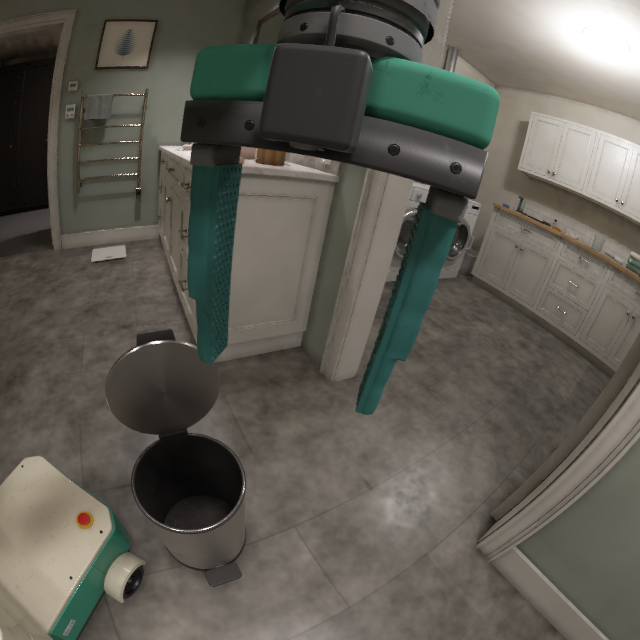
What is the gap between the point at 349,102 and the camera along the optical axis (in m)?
0.08

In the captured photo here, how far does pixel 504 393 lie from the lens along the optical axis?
1567mm

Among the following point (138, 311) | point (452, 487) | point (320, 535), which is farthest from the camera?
point (138, 311)

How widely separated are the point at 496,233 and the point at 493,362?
1634 mm

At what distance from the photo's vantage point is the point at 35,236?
2256 mm

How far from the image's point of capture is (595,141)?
180.9 centimetres

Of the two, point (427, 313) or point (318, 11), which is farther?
point (427, 313)

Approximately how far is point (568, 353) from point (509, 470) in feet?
5.93

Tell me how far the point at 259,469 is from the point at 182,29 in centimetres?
312.3

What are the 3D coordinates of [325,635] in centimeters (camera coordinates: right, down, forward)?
(1.4, 81.7, 52.5)

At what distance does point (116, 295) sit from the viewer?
1.68m

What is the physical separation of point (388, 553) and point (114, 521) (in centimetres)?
77.1

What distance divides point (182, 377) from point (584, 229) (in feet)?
11.94

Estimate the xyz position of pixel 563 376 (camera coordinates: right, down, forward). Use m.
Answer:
(1.819, 0.422, 1.843)

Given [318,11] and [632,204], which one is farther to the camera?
[632,204]

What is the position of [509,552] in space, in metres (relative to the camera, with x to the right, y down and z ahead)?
(0.596, 0.731, 0.674)

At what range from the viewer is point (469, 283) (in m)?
3.13

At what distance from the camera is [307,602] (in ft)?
1.99

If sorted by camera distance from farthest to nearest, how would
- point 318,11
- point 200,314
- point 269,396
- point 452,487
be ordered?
point 269,396, point 452,487, point 200,314, point 318,11

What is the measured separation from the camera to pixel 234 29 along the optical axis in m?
1.84

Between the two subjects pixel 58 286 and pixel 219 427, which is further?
pixel 58 286

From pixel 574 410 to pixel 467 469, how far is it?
1.12 metres

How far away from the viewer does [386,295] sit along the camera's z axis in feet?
7.84
